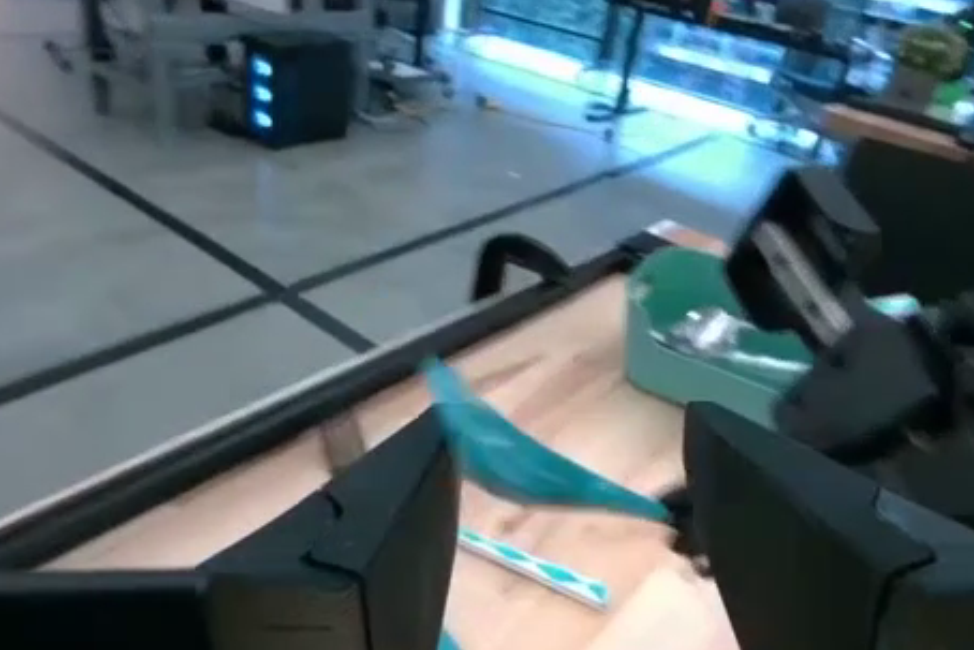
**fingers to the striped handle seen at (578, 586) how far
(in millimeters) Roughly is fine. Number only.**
302

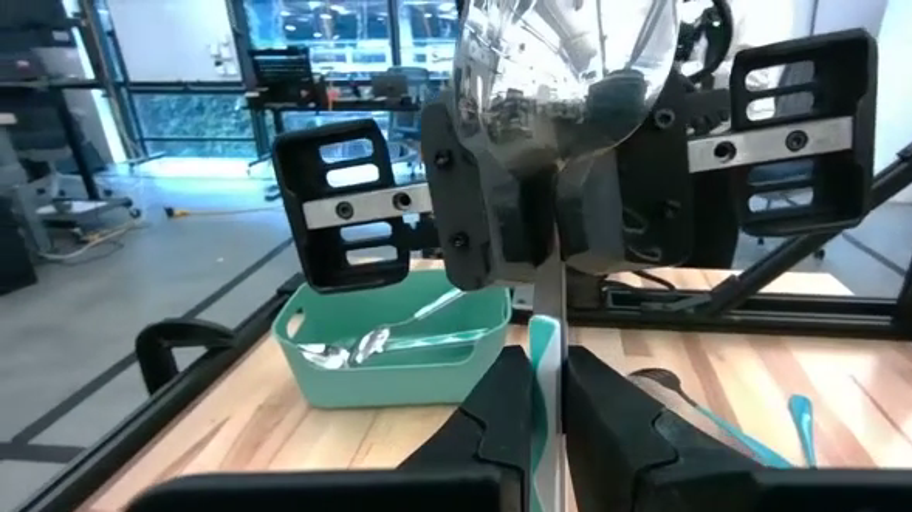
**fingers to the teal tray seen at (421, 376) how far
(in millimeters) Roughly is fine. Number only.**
330

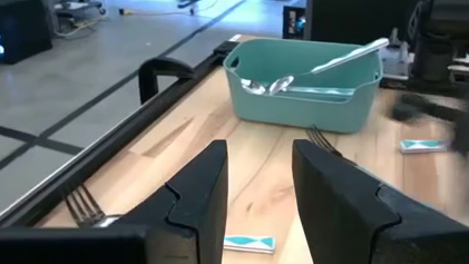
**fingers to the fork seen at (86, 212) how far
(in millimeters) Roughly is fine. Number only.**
298

